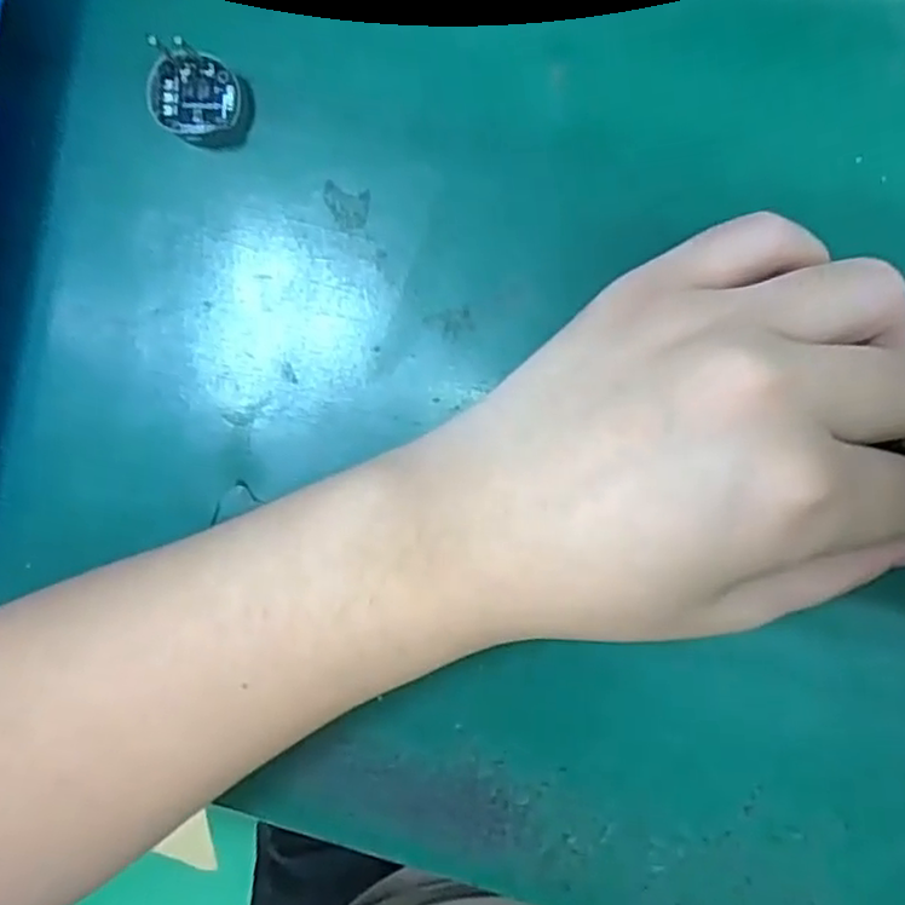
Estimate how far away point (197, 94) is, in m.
0.254
